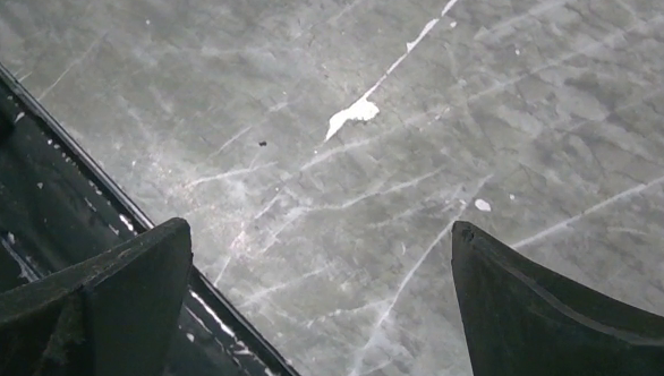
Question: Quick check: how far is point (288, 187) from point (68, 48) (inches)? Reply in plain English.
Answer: About 6 inches.

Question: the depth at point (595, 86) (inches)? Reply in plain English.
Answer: About 10 inches from the camera.

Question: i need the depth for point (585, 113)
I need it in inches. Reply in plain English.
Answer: Estimated at 10 inches.

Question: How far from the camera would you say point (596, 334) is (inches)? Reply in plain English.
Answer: 3 inches from the camera.

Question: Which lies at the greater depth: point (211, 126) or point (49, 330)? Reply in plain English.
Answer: I think point (211, 126).

